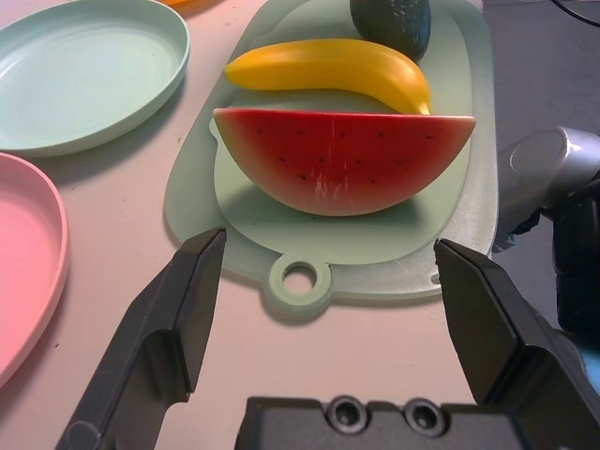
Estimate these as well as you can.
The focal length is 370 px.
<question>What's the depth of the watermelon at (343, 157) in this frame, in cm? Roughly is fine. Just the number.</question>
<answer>19</answer>
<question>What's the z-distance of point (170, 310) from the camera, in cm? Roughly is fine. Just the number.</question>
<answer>8</answer>
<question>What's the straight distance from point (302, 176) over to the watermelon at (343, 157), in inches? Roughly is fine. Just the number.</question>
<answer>1</answer>
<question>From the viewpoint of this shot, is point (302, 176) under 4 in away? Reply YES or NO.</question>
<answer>NO.</answer>
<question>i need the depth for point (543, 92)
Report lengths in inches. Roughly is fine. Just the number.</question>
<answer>47</answer>
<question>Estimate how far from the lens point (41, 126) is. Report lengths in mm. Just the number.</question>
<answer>295</answer>
